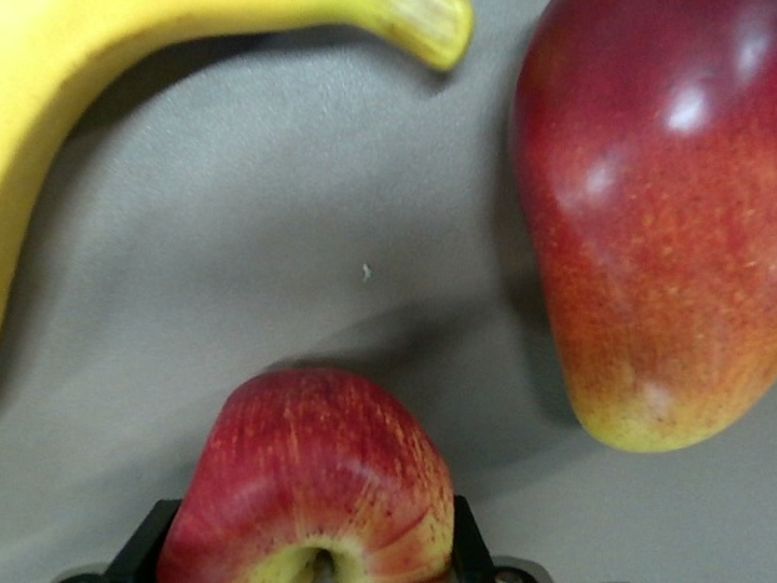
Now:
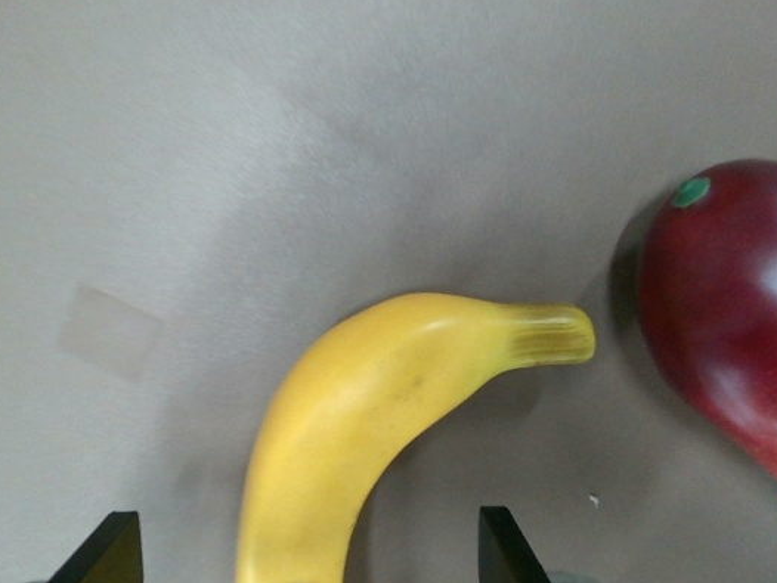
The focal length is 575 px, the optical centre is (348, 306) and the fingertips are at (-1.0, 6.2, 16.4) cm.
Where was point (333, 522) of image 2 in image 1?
[52, 34]
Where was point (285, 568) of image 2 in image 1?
out of view
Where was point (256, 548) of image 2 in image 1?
out of view
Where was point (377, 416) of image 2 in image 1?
out of view
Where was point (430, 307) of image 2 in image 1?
out of view
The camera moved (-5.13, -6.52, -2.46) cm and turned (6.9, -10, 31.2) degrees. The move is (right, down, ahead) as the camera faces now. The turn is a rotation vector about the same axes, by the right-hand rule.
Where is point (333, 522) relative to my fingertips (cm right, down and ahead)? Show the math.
Match in image 1: (52, 34)
Lens distortion: small
With the camera's turn undone = (52, 34) rotated by (-6.9, 10, -31.2) degrees = (105, 273)
Shift in y = 273 - 522 = -249 px
Pixels from centre = 273 - 306 = -33 px
Depth = (focal length * move down - pixels from centre * move ahead) / shift = (575 * (-6.52) - (-33) * (-2.46)) / (-249) = (-3749 - 81.18) / (-249) = -3830.18 / (-249) = 15.4 cm
Right of the camera = (x - centre x) * depth / focal length = (333 - 348) * 15.4 / 575 = -0.4 cm
Down from the camera = (y - centre y) * depth / focal length = (522 - 306) * 15.4 / 575 = 5.8 cm
From the fingertips = (right, down, depth) - fingertips = (-0.4, 5.8, 15.4) - (-1.0, 6.2, 16.4) = (0.6, -0.4, -1.0) cm
Is that point where the fingertips would close? yes
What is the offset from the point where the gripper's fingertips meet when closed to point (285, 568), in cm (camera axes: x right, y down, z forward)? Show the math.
Match in image 1: out of view, so can't triangulate
Depth by eye ~ 15.2 cm
Right of the camera = (x - centre x) * depth / focal length = (285 - 348) * 15.2 / 575 = -1.7 cm
Down from the camera = (y - centre y) * depth / focal length = (568 - 306) * 15.2 / 575 = 6.9 cm
From the fingertips = (right, down, depth) - fingertips = (-1.7, 6.9, 15.2) - (-1.0, 6.2, 16.4) = (-0.7, 0.7, -1.2) cm
Is that point where the fingertips would close? yes
